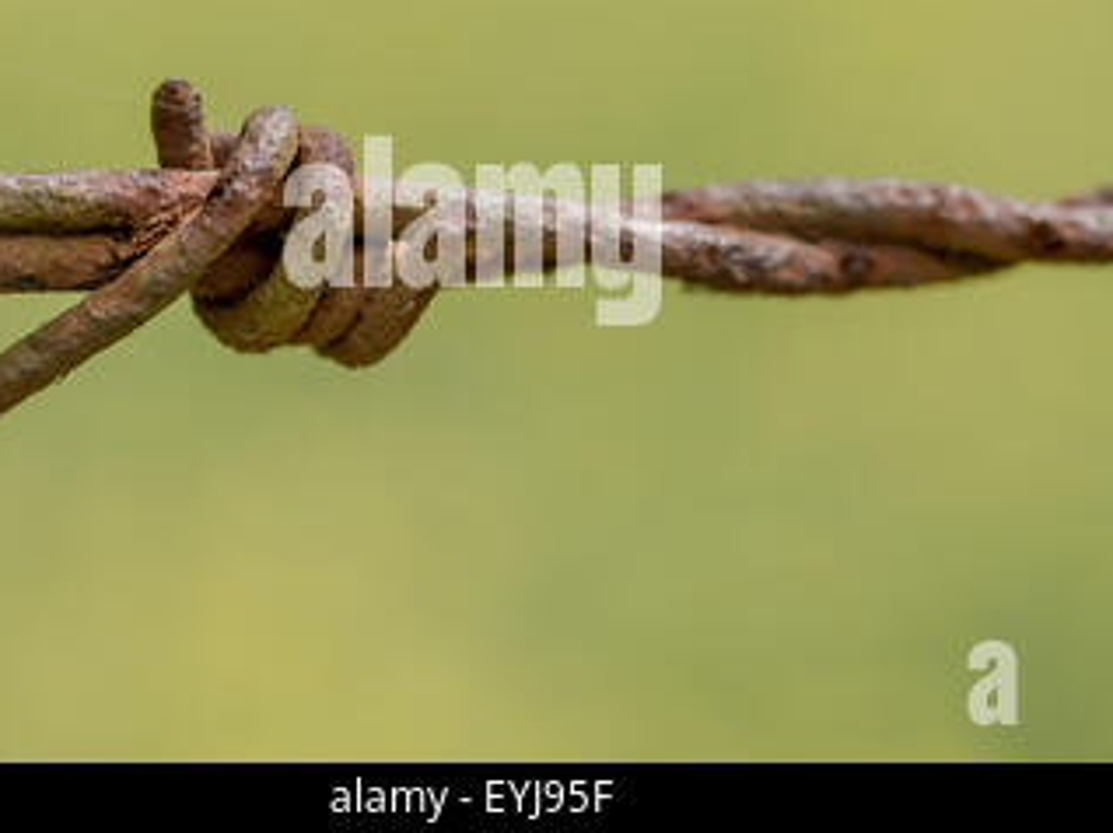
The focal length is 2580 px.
Find out if the twisted wire knot seen at (x=260, y=267) is farther than 200 mm from the camera
Yes or no?
Answer: No.
Find out if pixel (x=782, y=197) is farther than 200 mm from the camera
Yes or no?
Answer: No.
Find out if pixel (x=47, y=218) is farther than 200 mm from the camera
Yes or no?
Answer: No.
Find out if pixel (x=369, y=285) is farther than 250 mm from the camera
Yes or no?
Answer: No.
Find out if pixel (x=1062, y=218) is farther than 180 mm from the camera
Yes or no?
Answer: No.
How distant is the twisted wire knot seen at (x=260, y=267) from pixel (x=1062, y=218), in millimeters? Leave out the unit.
Answer: 39
